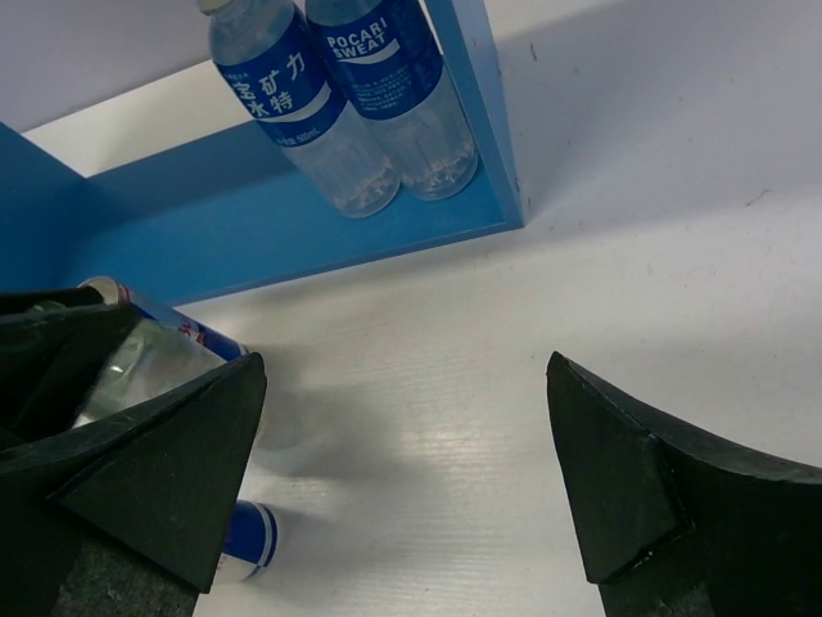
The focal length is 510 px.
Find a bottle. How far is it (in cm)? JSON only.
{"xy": [263, 54], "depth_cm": 28.4}
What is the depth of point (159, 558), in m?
0.093
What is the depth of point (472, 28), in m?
0.280
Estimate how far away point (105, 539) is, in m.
0.078
